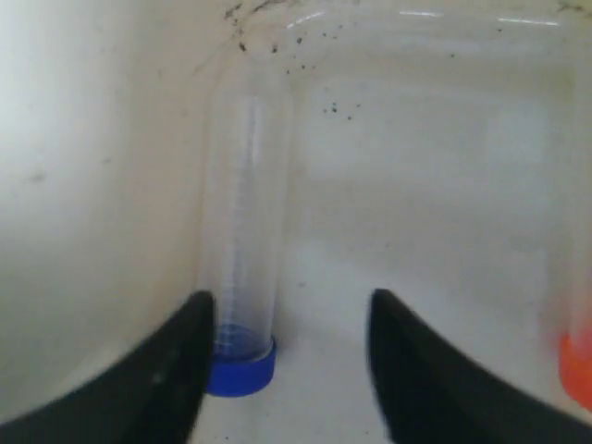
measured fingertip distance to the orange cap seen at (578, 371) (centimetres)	9
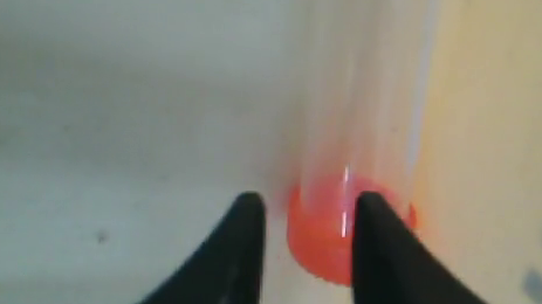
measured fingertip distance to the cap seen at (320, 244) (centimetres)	3
